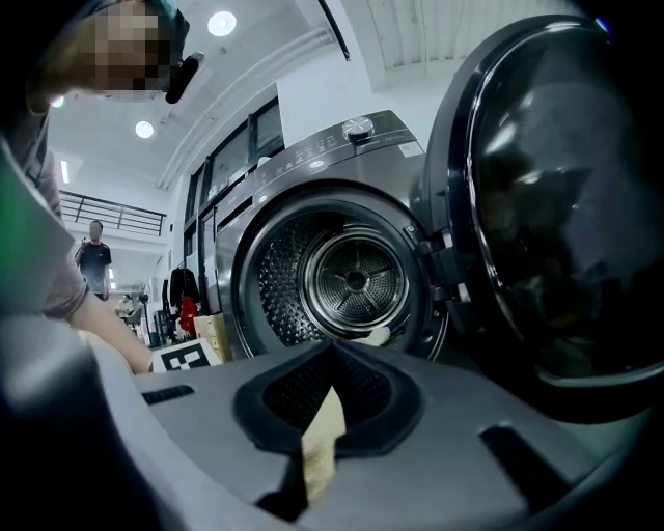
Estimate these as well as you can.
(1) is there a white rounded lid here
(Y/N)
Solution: N
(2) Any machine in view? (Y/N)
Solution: Y
